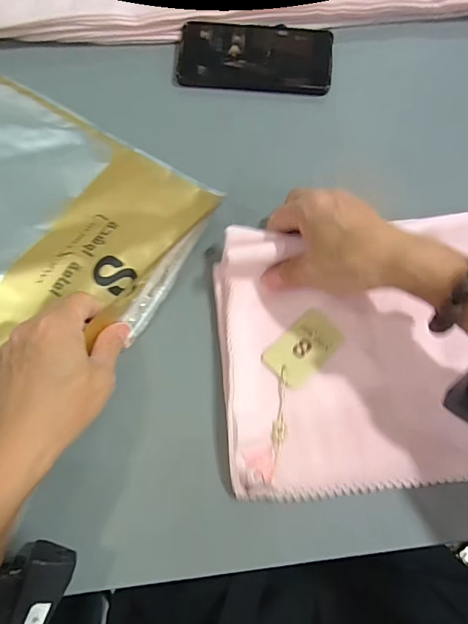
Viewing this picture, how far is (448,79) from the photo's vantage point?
445 mm

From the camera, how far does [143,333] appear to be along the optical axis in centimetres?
37.1

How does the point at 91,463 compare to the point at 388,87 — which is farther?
the point at 388,87

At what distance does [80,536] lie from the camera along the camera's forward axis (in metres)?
0.32

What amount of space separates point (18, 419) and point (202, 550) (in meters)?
0.17

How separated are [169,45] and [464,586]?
2.163 ft

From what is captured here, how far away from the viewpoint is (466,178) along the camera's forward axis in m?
0.42

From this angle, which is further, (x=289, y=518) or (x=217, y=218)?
(x=217, y=218)

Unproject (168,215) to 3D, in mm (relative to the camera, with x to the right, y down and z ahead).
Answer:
(-63, -92, 409)

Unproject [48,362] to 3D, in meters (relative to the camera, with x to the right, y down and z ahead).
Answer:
(-0.125, 0.034, 0.288)

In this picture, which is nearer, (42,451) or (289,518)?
(42,451)

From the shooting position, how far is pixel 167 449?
13.76 inches

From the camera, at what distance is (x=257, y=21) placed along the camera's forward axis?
47.4 cm

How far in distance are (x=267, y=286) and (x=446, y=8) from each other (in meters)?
0.38

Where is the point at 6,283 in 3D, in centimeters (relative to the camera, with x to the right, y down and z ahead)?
(-20.5, -2.5, 38.2)

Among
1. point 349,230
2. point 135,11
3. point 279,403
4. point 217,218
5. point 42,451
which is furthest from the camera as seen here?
point 135,11

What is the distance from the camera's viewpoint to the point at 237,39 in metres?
0.46

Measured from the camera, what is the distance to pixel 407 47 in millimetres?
454

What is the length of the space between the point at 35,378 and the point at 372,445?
24.9cm

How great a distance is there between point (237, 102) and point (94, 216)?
0.20 metres

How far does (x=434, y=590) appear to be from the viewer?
428 millimetres

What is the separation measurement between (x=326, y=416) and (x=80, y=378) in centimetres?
18.6

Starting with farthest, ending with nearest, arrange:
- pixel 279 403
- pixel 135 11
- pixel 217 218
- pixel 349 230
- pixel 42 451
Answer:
pixel 135 11 > pixel 217 218 > pixel 279 403 > pixel 349 230 > pixel 42 451
